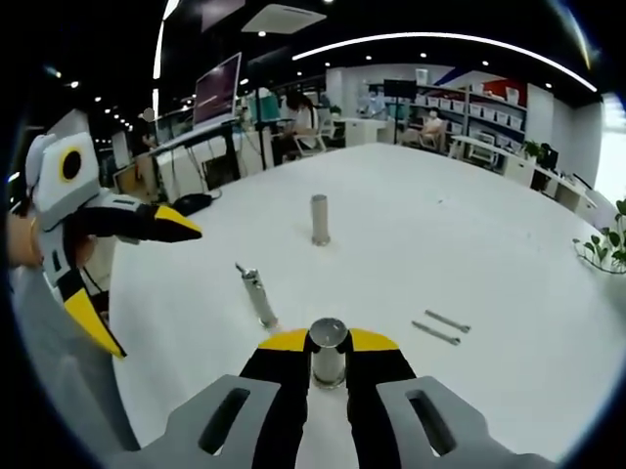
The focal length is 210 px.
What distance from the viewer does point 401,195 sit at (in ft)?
1.315

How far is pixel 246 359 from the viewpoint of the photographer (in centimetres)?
14.5

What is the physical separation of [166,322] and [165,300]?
0.037 meters

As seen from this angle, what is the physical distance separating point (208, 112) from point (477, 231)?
875 mm

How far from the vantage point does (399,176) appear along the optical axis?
0.509 metres

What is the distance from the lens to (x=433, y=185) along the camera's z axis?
1.518ft

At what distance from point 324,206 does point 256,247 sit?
0.109 m

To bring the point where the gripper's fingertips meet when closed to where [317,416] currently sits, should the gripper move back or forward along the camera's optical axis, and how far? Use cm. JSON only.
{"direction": "back", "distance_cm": 1.9}

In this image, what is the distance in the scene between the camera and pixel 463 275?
0.211 meters

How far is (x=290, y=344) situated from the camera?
0.288 feet

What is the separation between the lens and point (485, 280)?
0.197 metres

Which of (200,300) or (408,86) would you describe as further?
(408,86)

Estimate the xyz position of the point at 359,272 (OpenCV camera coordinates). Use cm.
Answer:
(4.1, 3.8, 22.9)

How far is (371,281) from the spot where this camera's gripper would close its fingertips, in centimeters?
10.3

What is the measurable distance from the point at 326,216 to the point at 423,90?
5557 millimetres

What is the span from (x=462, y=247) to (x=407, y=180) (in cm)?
28.4

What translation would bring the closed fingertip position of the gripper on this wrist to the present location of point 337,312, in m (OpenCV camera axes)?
(0.010, 0.007, 0.060)

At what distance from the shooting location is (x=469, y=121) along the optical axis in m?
3.239

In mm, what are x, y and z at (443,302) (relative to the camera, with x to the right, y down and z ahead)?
(125, 66, 183)

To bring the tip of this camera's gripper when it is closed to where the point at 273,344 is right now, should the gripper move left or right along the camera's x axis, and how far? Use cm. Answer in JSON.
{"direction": "left", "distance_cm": 2.7}

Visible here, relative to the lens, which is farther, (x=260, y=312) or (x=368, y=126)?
(x=368, y=126)

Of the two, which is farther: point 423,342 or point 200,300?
point 200,300

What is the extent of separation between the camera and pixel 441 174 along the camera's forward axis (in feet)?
1.789

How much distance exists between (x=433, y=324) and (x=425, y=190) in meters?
0.357

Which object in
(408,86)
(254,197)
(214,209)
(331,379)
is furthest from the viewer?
(408,86)

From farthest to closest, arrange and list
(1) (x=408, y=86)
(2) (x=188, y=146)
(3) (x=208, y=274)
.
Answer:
(1) (x=408, y=86)
(2) (x=188, y=146)
(3) (x=208, y=274)

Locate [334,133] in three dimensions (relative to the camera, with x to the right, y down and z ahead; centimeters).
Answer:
(19.6, -193.2, 345.8)
